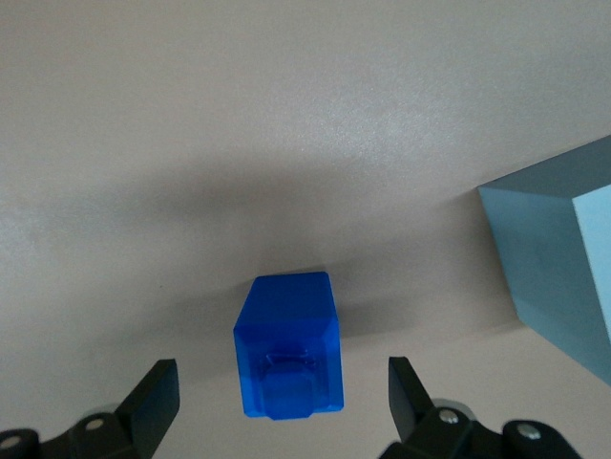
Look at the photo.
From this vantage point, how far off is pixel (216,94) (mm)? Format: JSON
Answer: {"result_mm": 211}
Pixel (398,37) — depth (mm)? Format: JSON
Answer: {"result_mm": 206}
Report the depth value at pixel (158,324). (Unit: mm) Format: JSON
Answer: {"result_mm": 232}
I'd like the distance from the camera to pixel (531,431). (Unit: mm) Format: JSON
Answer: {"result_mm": 87}
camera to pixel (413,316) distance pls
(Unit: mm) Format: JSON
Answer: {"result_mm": 231}
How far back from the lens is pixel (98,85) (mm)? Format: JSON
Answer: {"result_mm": 210}
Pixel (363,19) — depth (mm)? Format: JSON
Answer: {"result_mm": 205}
